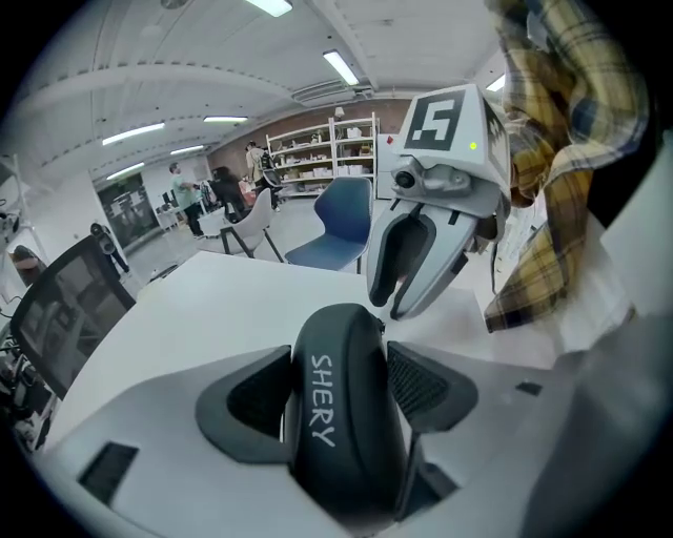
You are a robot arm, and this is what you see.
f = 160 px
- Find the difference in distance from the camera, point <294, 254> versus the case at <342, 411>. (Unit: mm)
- Approx. 928 mm
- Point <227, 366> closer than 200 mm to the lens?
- Yes
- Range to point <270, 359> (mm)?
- Approx. 82 mm
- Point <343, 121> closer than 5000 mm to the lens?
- Yes
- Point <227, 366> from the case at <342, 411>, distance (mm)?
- Approx. 67 mm
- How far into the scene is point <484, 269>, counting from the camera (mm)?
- Approx. 1537 mm
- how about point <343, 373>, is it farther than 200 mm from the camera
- No
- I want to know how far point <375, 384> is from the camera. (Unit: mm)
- Approx. 86 mm
